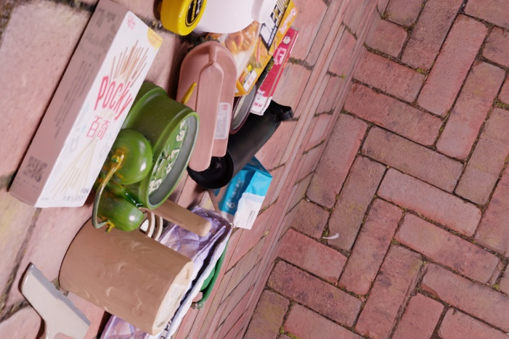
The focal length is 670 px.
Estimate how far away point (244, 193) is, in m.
0.968
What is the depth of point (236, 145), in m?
0.915
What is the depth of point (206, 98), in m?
0.669
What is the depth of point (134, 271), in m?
0.612
